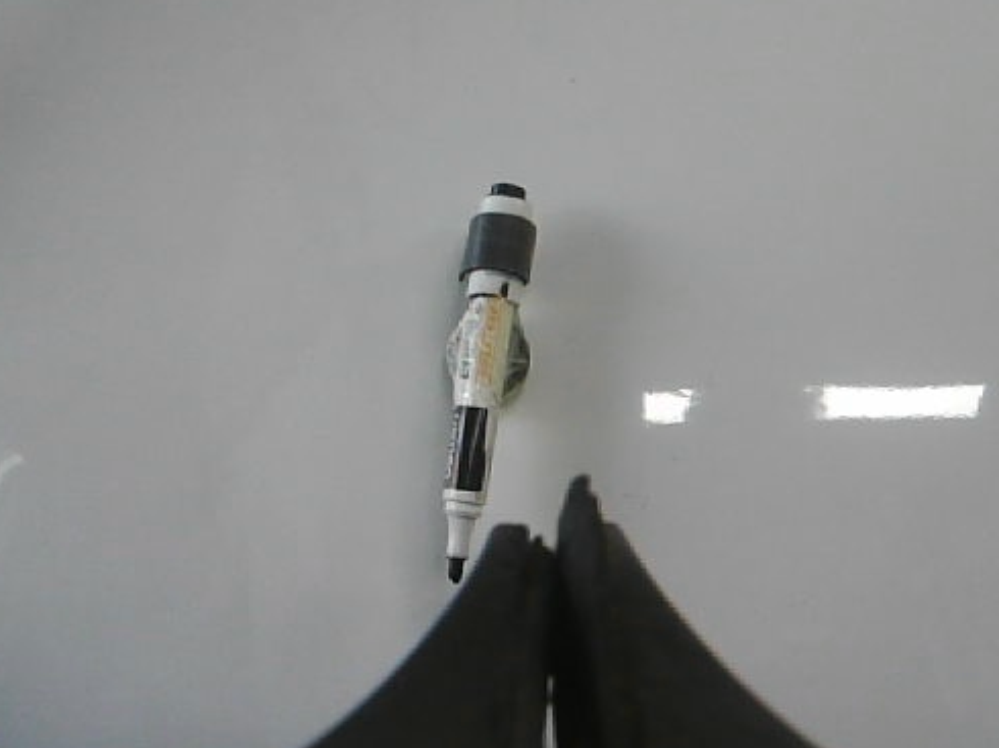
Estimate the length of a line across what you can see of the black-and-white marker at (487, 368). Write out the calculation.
True size ~ 11.3 cm
Edge pixels: (481, 505), (497, 184)
Size in pixels = sqrt((497 - 481)**2 + (505 - 184)**2) = 321 px
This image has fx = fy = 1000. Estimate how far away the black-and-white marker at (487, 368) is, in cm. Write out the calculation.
Depth = focal length * true size / size in pixels = 1000 * 11.3 / 321 = 35.2 cm
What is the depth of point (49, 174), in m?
0.380
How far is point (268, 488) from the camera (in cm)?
36.2
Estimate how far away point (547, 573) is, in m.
0.115
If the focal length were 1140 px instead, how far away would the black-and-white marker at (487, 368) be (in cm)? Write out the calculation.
Depth = focal length * true size / size in pixels = 1140 * 11.3 / 321 = 40.1 cm
